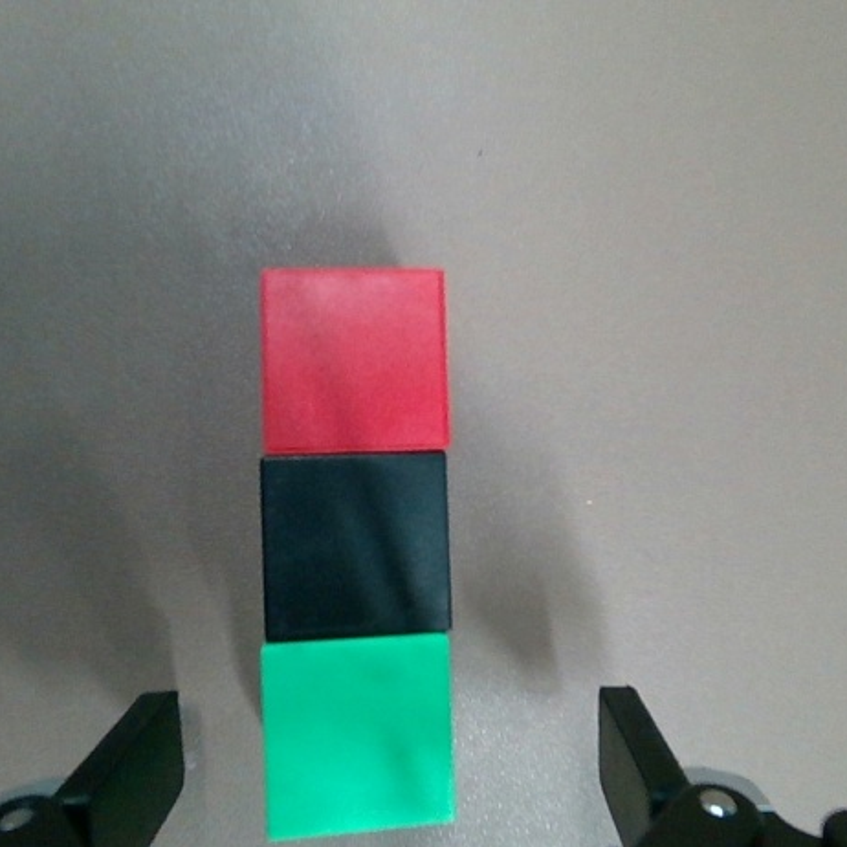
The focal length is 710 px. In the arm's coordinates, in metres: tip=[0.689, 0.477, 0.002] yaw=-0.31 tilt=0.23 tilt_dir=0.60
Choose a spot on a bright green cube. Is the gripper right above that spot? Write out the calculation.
Bright green cube: pixel (356, 710)
Spot straight below the gripper: (390, 701)
Offset right in the picture ≈ -0.009 m
Offset up in the picture ≈ 0.010 m
Picture right, in the arm's axes = (cos(yaw), sin(yaw)) = (cos(-0.31), sin(-0.31)) = (0.952, -0.305)
Picture up, in the arm's axes = (-sin(yaw), cos(yaw)) = (0.305, 0.952)
Move = offset right × picture right + offset up × picture up = -0.009 × (0.952, -0.305) + 0.010 × (0.305, 0.952) = (-0.006, 0.012) m
Target = tip + move = (0.689, 0.477) + (-0.006, 0.012) = (0.683, 0.489) m
Distance to move = √((-0.006)² + 0.012²) = 0.013 m
Lined up (within 0.02 m)? 0.013 < 0.02, so yes
